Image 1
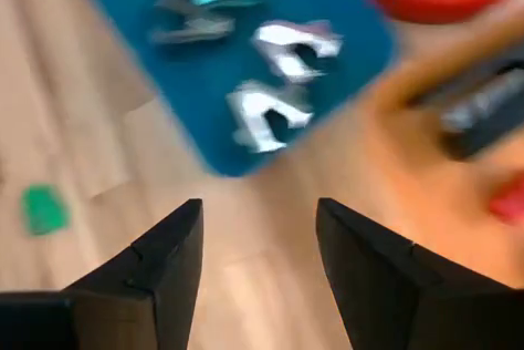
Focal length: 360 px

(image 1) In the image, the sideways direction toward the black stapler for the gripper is right.
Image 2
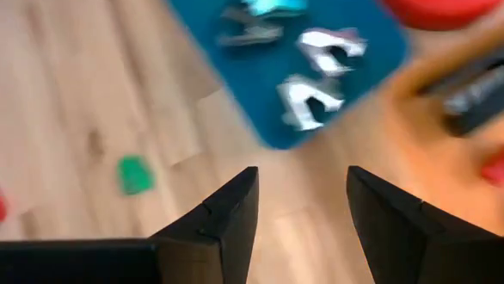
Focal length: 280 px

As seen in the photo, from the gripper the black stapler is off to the right.
